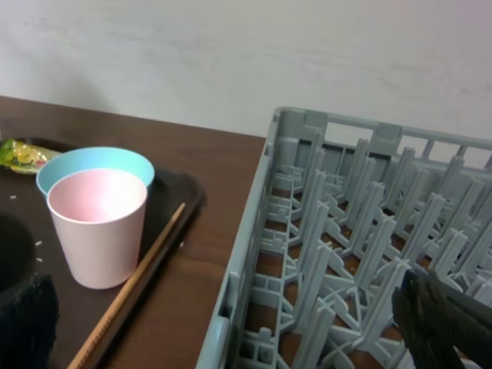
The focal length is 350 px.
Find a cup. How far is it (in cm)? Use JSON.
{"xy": [96, 197], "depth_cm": 30.3}
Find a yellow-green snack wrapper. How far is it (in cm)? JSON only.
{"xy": [22, 156], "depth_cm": 44.8}
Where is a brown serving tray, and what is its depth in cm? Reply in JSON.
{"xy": [8, 190], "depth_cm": 40.2}
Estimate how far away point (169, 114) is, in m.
0.633
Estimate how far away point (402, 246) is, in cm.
38.5
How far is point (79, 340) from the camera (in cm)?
25.3
